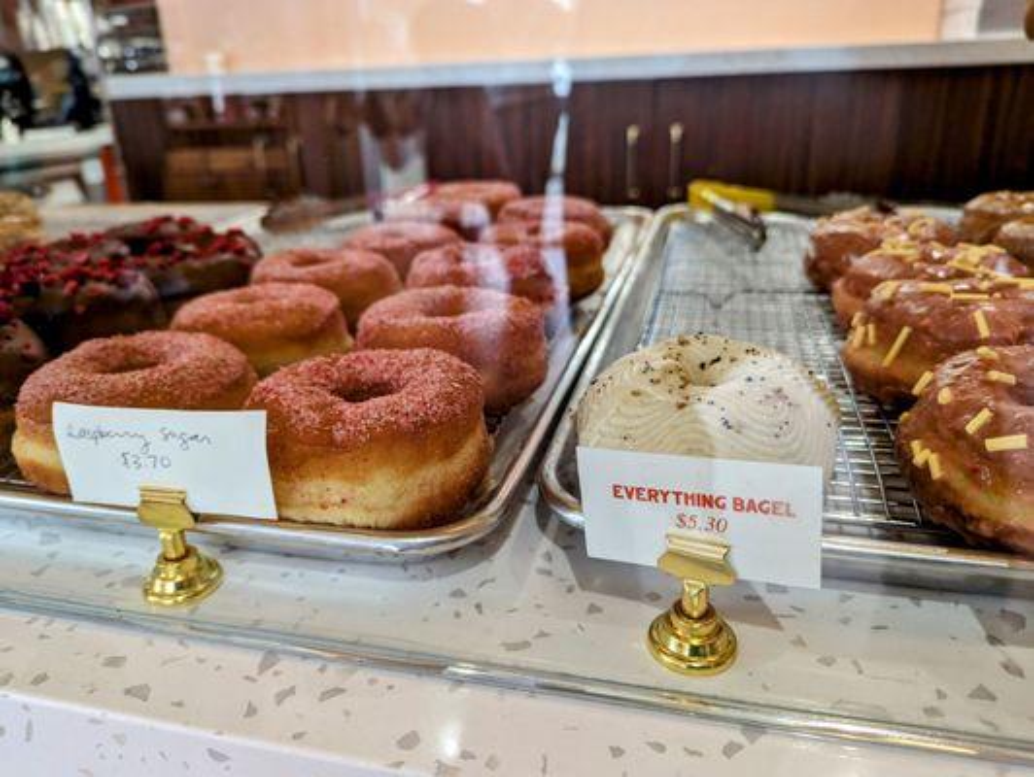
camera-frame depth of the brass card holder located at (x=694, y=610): 441 millimeters
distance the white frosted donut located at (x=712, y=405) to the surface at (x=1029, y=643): 140 millimeters
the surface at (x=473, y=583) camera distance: 482 millimeters
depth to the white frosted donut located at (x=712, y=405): 469 millimeters
